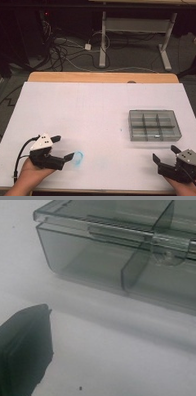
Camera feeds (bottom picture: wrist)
Taking depth into account, the spot at (70, 296) and the spot at (82, 358) are 5.5 cm apart.
Between the spot at (150, 359) and the spot at (172, 364), the distance is 1.3 cm.
The z-distance from the camera to the spot at (82, 358) is 14.5 cm.
Of the spot at (146, 382) and the spot at (19, 234), the one nearer the lens is the spot at (146, 382).
